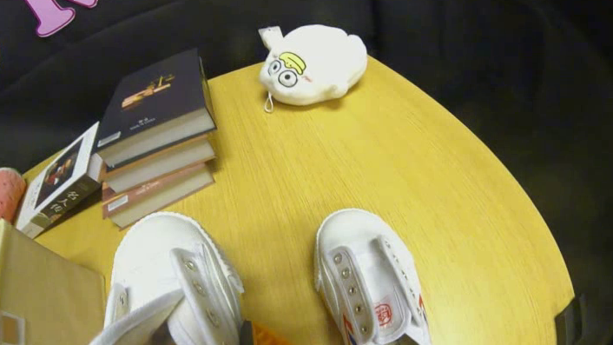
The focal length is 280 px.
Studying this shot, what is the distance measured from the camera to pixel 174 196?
358 millimetres

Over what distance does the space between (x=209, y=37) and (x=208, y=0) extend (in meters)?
0.126

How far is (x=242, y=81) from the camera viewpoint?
0.568 metres

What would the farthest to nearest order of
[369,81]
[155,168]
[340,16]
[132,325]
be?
[340,16] → [369,81] → [155,168] → [132,325]

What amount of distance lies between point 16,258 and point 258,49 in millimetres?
776

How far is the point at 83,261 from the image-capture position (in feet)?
1.013

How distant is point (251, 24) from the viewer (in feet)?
2.214

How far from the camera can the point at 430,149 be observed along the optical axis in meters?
0.369

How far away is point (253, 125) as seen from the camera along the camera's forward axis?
451 millimetres

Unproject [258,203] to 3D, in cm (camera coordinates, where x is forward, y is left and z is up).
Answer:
(34.4, 5.9, -4.4)

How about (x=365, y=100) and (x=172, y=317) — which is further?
(x=365, y=100)

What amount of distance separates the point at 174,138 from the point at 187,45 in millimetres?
489

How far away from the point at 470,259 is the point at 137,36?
82.3 cm

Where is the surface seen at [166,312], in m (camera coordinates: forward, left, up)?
(0.097, 0.058, -0.068)

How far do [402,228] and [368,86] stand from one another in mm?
302

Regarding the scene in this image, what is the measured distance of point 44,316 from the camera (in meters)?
0.145

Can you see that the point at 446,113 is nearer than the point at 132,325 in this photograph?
No

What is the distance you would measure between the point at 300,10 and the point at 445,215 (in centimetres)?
72.3

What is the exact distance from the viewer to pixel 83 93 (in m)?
0.570

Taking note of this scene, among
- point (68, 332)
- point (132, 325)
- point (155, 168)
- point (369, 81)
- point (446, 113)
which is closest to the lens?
point (132, 325)

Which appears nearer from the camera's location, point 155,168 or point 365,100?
point 155,168

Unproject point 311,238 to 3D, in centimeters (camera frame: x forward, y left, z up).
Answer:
(30.4, -0.7, -8.1)

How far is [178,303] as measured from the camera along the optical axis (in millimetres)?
103
